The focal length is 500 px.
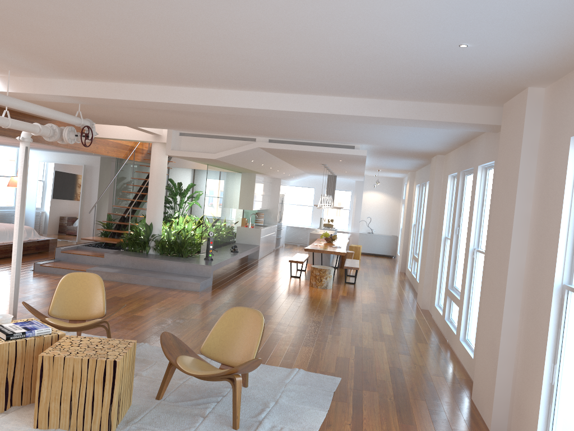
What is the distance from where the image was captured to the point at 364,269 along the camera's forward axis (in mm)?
13296

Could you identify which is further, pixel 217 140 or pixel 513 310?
pixel 217 140

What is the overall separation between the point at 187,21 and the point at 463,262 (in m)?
4.97

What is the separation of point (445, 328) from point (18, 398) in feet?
17.6

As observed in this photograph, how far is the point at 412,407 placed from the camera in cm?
441

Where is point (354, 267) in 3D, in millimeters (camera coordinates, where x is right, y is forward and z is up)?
(1431, 10533, -1111)

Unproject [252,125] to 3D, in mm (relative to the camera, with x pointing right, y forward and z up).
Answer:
(-488, 7033, 1273)

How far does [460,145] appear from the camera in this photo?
7070 millimetres

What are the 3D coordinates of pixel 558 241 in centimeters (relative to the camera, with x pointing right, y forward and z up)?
(184, 338, -17)

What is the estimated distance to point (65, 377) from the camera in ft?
11.2

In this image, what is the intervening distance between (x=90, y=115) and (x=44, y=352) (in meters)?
4.98

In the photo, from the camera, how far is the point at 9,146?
12301mm

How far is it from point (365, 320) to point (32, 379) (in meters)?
4.89

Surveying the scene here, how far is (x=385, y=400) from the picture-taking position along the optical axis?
4.50m

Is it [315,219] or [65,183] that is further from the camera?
[315,219]

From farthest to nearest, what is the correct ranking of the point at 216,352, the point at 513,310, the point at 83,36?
the point at 216,352 > the point at 513,310 > the point at 83,36

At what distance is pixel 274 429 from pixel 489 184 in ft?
12.5

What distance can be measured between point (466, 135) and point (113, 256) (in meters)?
6.54

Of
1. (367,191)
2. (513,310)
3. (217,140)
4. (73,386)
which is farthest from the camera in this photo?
(367,191)

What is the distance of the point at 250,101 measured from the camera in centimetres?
513

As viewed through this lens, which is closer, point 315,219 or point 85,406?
point 85,406

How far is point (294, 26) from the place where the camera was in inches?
120

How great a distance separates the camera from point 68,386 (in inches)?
135
